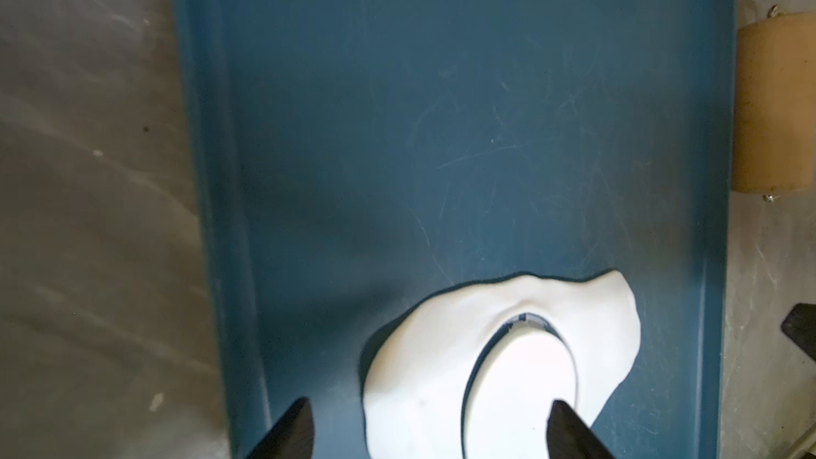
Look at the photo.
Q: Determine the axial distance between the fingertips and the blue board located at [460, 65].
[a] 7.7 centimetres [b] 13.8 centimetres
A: a
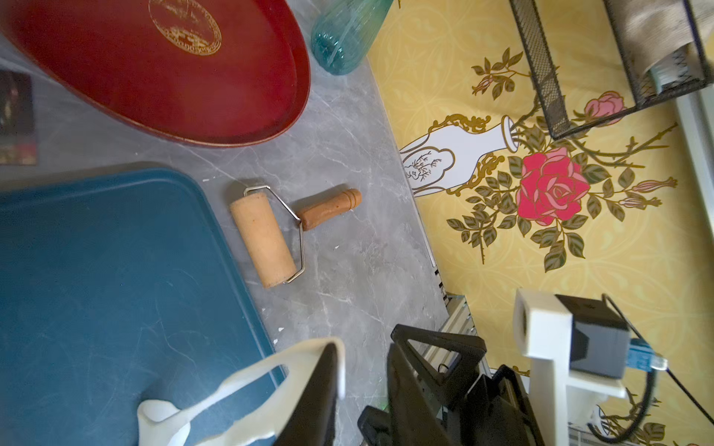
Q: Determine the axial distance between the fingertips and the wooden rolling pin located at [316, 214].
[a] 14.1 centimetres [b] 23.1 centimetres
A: b
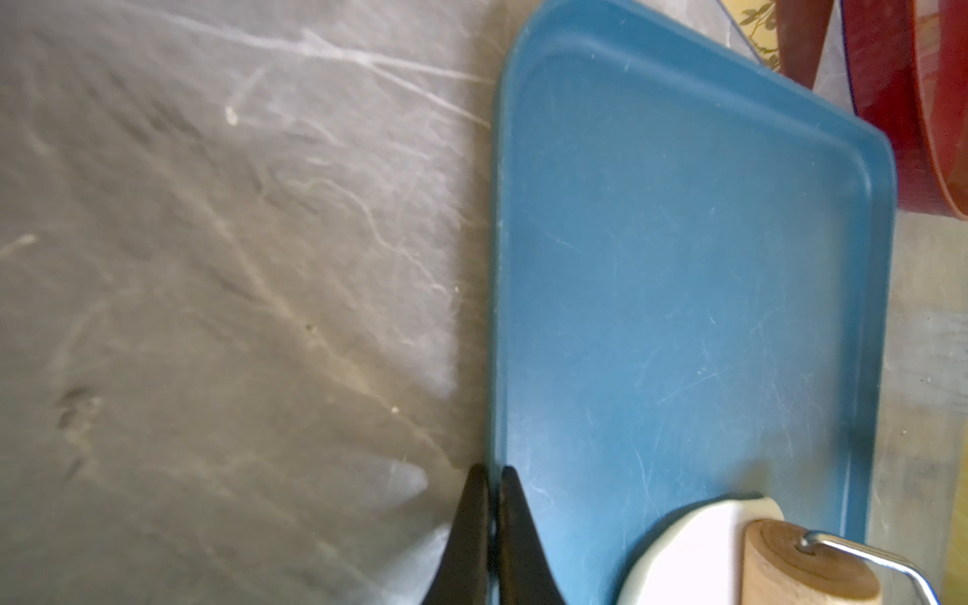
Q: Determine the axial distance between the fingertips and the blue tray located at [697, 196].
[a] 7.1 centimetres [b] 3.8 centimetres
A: a
